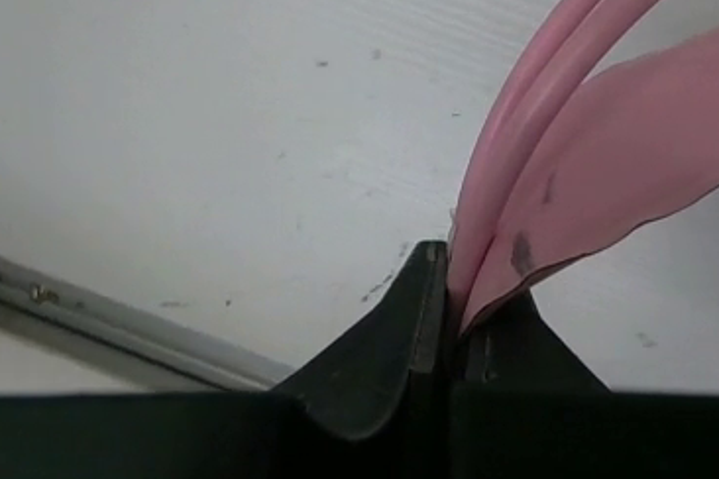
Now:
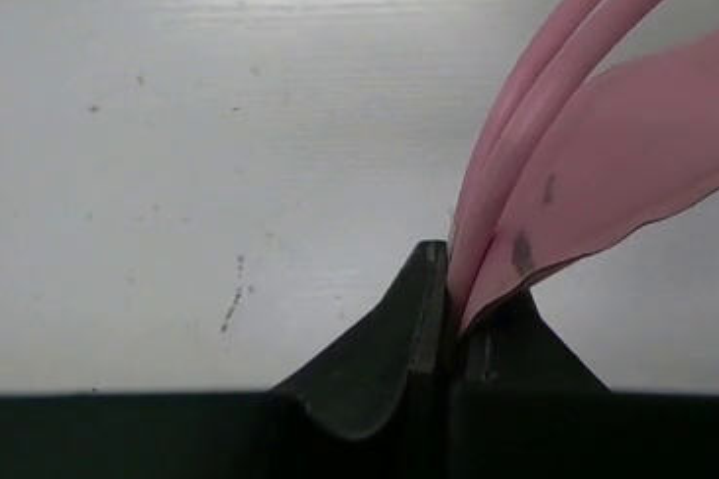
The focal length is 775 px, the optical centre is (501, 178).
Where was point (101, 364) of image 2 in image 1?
[244, 283]
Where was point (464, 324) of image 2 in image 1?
on the gripper
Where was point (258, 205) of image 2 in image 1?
[441, 207]
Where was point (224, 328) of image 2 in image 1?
[366, 299]
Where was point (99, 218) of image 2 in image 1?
[290, 161]
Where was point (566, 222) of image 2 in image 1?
moved
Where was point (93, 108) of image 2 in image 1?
[322, 63]
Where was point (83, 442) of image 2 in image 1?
on the gripper
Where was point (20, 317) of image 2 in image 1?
[188, 216]
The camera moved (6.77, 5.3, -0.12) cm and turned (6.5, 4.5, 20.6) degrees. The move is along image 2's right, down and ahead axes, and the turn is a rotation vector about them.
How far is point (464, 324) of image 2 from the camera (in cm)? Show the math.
In image 1: it moves with the camera, so can't triangulate
Depth ≈ 10.8 cm
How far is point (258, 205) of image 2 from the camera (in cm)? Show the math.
In image 1: (441, 207)
Lens distortion: small
Corrected for the turn = (441, 207) rotated by (-6.5, -4.5, -20.6) degrees = (410, 325)
Disparity in x = 410 - 258 = 152 px
Pixels from centre = 410 - 501 = -91 px
Depth = (focal length × move right - pixels from centre × move ahead) / disparity = (775 × 6.77 - (-91) × (-0.12)) / 152 = (5246.75 - 10.92) / 152 = 5235.83 / 152 = 34.4 cm
